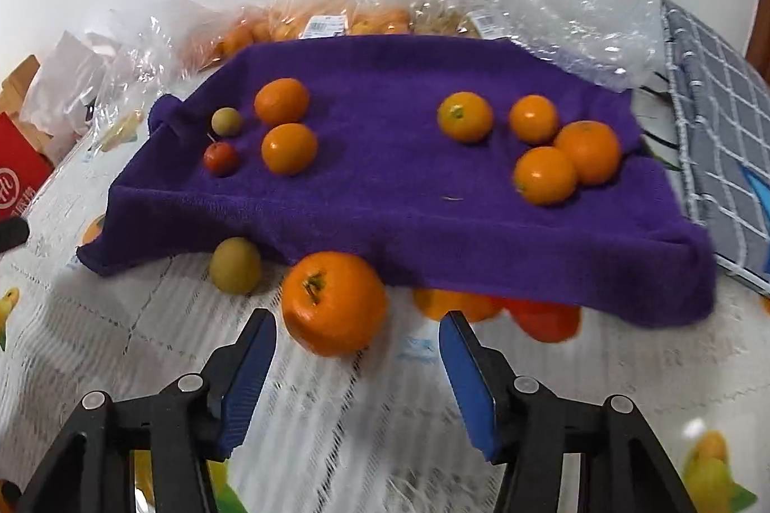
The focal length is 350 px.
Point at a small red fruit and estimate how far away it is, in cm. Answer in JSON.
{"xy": [221, 158], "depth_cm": 21.2}
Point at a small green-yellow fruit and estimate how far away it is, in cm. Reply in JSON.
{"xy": [235, 265], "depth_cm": 15.5}
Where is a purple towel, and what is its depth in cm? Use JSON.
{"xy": [378, 211], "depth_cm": 13.9}
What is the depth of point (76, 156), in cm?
31.1
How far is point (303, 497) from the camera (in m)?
0.10
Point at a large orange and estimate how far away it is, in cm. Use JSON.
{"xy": [333, 302], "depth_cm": 12.1}
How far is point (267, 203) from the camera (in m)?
0.15
